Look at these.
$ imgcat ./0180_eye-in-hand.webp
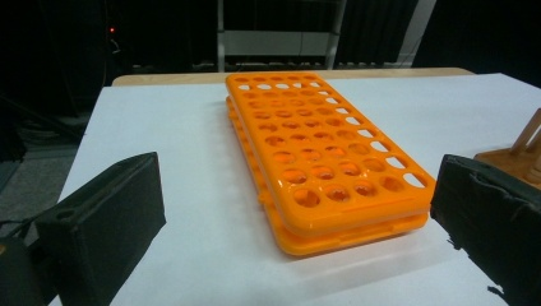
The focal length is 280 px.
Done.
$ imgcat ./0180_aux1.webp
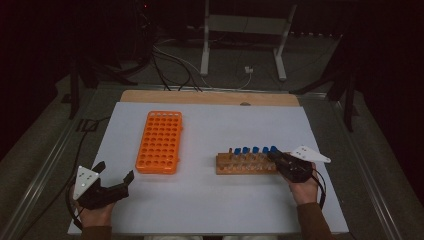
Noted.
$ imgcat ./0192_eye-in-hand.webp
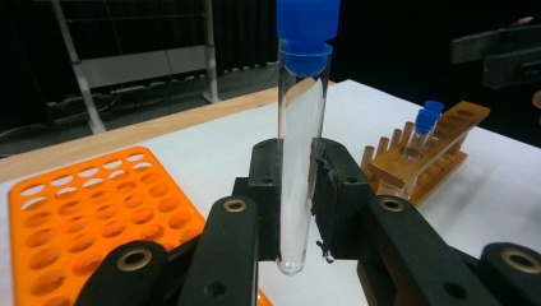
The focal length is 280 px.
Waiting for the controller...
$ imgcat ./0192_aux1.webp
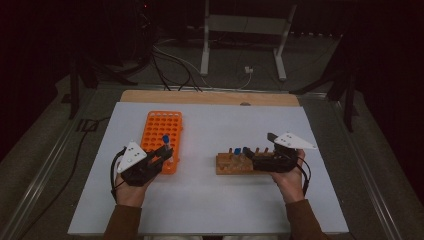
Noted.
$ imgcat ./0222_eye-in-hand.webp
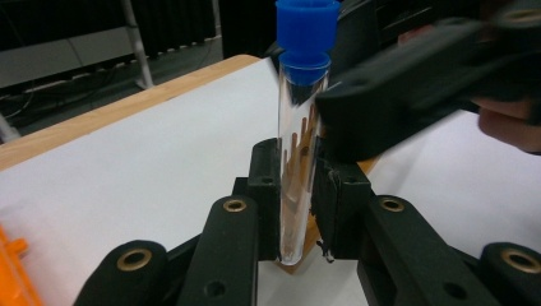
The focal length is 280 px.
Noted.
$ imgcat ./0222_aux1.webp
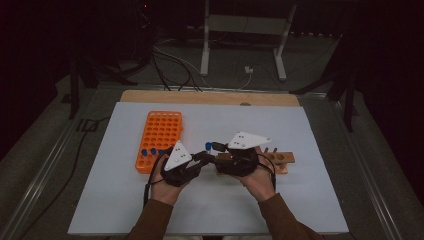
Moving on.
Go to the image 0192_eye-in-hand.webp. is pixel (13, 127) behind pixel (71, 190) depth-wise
yes
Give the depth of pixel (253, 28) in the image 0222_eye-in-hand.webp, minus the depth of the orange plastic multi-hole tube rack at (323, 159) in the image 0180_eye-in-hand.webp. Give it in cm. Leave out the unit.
105.7
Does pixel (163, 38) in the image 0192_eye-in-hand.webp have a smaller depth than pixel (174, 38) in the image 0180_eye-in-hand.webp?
no
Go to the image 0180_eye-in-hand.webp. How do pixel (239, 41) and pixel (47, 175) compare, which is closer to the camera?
pixel (47, 175)
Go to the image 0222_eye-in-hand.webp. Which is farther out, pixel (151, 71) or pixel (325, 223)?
pixel (151, 71)
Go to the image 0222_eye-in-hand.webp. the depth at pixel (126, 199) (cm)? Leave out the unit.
28.1
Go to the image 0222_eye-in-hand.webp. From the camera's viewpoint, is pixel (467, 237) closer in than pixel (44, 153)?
yes
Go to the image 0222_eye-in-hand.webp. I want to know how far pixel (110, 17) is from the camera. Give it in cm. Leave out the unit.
182.1
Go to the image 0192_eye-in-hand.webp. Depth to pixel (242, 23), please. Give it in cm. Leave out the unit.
231.8
